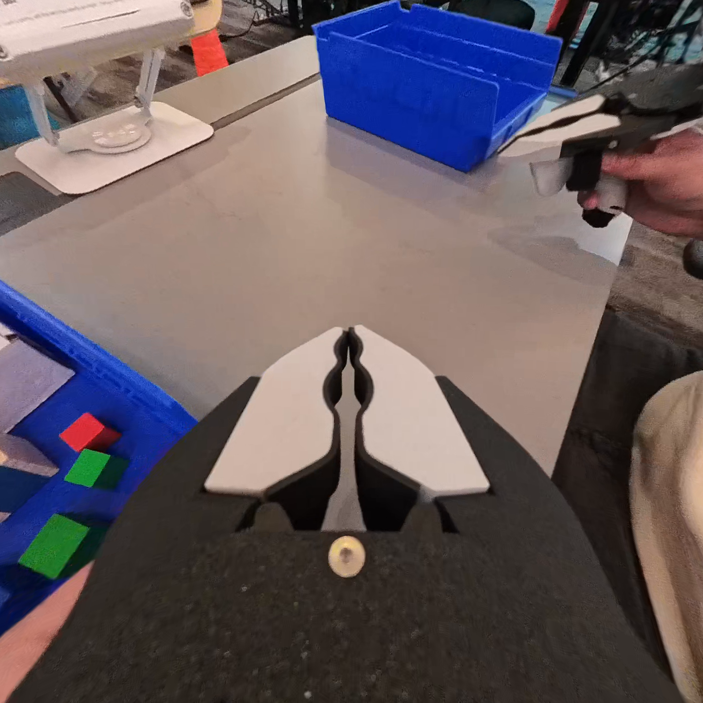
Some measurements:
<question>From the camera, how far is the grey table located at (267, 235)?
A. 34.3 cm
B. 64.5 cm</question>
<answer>A. 34.3 cm</answer>
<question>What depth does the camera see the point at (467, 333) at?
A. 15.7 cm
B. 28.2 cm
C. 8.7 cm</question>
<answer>B. 28.2 cm</answer>
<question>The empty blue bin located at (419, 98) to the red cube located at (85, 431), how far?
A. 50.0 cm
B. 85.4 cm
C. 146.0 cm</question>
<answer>A. 50.0 cm</answer>
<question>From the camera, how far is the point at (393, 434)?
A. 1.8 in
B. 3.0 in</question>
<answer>B. 3.0 in</answer>
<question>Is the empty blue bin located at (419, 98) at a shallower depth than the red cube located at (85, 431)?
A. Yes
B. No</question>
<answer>B. No</answer>
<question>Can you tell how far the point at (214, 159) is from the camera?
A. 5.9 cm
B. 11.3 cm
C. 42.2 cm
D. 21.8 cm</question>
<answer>C. 42.2 cm</answer>
